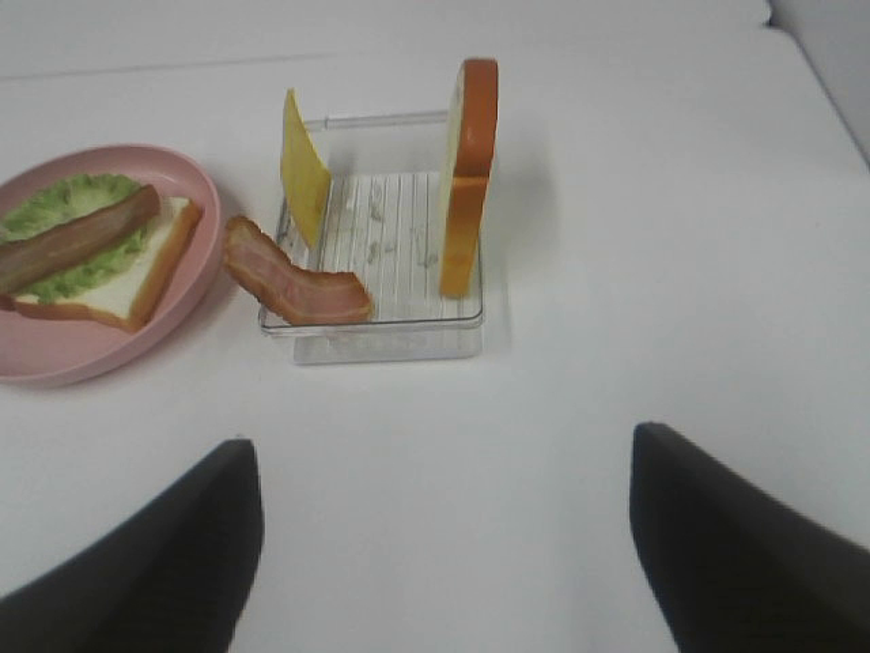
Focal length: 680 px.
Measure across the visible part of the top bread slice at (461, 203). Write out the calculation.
Physical size ≈ 14.5 cm
Edges: (448, 296), (482, 59)
Size in pixels = √((482 - 448)² + (296 - 59)²) = 239 px
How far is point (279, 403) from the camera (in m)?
0.42
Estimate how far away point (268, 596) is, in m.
0.35
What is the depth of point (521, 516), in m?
0.36
